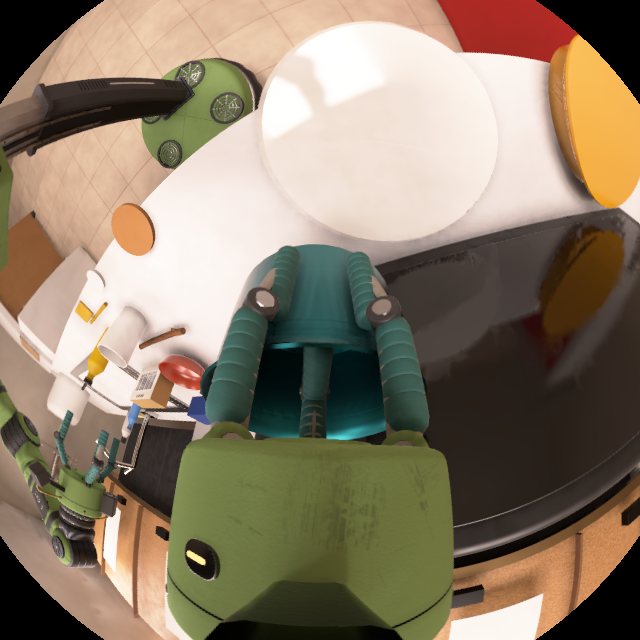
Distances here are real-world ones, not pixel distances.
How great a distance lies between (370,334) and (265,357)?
5.10 inches

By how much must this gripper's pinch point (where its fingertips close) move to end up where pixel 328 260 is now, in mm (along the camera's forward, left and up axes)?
(5, -4, 16)

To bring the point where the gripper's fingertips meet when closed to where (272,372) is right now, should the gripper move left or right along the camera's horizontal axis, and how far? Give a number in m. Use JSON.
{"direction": "left", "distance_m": 0.044}

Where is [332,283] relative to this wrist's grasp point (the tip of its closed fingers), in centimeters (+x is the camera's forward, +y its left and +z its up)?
(-1.1, -0.5, 0.0)

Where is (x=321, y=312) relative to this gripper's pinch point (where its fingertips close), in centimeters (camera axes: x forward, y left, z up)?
(-2.7, 0.1, -1.6)

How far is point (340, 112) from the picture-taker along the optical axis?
17.2 cm

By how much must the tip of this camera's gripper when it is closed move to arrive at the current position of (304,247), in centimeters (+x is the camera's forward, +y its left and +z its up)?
(1.6, 1.1, 2.8)

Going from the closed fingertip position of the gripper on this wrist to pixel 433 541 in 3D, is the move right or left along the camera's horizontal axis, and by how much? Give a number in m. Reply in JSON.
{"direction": "right", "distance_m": 0.021}

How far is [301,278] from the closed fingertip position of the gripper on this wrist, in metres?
0.014

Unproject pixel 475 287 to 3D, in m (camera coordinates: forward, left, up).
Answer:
(0.218, -0.174, 0.036)

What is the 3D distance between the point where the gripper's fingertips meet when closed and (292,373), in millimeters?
112

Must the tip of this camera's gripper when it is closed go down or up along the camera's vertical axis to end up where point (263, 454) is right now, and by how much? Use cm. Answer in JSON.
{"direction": "down", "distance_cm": 4.2}

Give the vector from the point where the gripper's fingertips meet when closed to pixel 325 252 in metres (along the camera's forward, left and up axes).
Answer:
(0.011, -0.002, 0.023)

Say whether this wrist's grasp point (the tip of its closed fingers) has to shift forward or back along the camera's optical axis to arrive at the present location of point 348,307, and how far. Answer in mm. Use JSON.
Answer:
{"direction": "back", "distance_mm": 22}

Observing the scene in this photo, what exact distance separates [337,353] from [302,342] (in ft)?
0.493

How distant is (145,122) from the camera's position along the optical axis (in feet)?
1.723

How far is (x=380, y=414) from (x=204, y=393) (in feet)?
0.402

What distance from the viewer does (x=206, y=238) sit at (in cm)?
30.7

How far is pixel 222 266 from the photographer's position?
13.59 inches

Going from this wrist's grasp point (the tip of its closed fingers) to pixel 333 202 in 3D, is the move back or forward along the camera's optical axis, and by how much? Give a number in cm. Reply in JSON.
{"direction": "forward", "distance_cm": 12.4}
